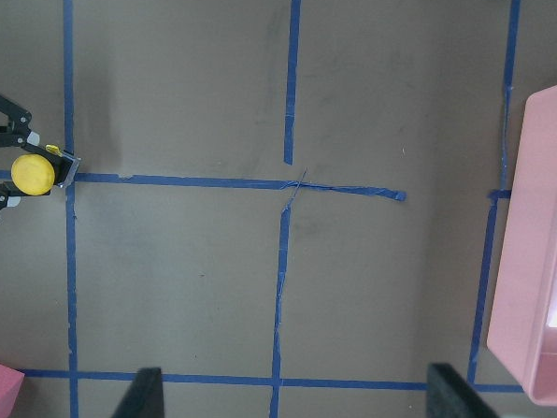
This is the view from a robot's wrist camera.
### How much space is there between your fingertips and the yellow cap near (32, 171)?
31.3 cm

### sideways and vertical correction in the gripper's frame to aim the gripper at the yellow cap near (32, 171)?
21.0 cm left and 7.6 cm up

